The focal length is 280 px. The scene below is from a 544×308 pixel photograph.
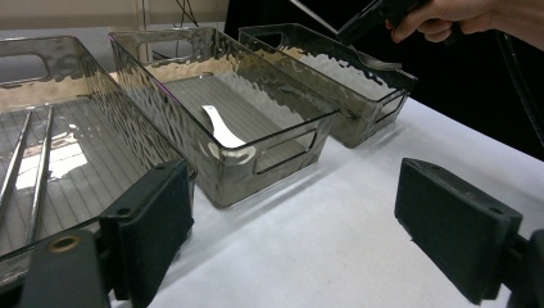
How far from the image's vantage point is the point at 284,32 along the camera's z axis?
538mm

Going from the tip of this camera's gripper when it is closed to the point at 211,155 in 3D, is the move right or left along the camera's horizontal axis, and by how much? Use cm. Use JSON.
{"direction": "left", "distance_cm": 6.1}

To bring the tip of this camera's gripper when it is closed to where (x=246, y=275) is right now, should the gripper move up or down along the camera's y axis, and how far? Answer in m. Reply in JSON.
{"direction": "down", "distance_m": 0.089}

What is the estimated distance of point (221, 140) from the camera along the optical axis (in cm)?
31.8

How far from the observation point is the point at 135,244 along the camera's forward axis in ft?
0.204

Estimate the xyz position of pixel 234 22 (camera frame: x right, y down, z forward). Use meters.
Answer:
(-0.167, -0.582, 1.225)

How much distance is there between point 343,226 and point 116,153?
0.245m

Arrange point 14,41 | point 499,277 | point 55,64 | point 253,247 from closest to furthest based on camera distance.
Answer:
1. point 499,277
2. point 253,247
3. point 14,41
4. point 55,64

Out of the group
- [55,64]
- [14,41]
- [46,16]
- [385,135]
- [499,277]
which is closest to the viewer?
[499,277]

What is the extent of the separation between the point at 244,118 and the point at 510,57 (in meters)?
0.341

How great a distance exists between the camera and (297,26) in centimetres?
54.7

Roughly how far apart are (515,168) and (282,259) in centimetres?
42.0

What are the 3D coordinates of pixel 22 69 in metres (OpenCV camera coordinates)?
(-0.271, -0.091, 0.300)

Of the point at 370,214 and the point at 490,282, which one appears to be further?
the point at 370,214

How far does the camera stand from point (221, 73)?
453 millimetres

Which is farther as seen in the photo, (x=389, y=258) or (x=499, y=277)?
(x=389, y=258)

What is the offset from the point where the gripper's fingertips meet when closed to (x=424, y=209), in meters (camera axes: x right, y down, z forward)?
(0.037, 0.010, -0.029)

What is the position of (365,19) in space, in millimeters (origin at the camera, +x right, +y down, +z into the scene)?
(119, -172, 355)

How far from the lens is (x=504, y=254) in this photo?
0.212 feet

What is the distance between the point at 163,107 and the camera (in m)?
0.282

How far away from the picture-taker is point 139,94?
0.326 m

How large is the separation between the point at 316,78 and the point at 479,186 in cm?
26.5

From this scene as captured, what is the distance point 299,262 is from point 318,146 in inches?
5.27

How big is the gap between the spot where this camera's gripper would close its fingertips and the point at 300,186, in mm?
198

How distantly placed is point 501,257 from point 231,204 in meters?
0.225

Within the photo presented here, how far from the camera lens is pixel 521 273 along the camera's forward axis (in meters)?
0.060

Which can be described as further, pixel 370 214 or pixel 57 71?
pixel 57 71
